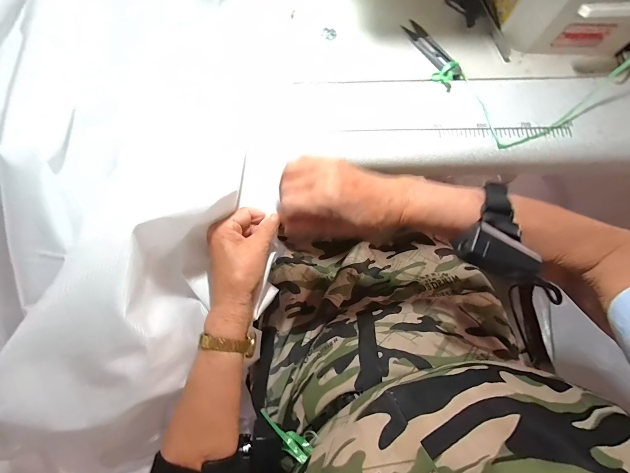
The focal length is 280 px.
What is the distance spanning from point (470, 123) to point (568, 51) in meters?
0.151

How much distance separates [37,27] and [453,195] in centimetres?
42.4

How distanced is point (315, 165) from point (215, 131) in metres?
0.143

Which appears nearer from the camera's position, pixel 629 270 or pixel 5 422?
pixel 5 422

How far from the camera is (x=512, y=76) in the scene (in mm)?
334

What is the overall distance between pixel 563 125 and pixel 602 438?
30.4 cm

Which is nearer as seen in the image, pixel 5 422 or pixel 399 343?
pixel 5 422

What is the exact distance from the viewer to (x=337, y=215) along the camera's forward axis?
0.842ft

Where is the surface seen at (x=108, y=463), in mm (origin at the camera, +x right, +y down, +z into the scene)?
(-192, 212, 260)

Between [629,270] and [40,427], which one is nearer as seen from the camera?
[40,427]

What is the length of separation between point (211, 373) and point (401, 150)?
30.3cm

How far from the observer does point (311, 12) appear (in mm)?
351

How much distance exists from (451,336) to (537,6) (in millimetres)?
375

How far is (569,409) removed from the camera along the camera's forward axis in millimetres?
190

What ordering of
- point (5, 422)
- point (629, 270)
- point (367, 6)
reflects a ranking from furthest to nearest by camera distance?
point (367, 6), point (629, 270), point (5, 422)

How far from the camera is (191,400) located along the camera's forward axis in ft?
0.815

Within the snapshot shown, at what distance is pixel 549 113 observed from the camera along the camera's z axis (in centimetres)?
32.0

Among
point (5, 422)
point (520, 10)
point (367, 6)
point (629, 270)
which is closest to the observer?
point (5, 422)

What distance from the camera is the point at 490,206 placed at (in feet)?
0.859

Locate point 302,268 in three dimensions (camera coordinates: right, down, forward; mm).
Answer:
(-21, 55, 484)

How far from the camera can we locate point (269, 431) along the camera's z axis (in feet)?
0.899

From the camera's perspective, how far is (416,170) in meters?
0.327

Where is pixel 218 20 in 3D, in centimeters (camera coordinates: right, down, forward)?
(-10.9, -24.5, 31.7)
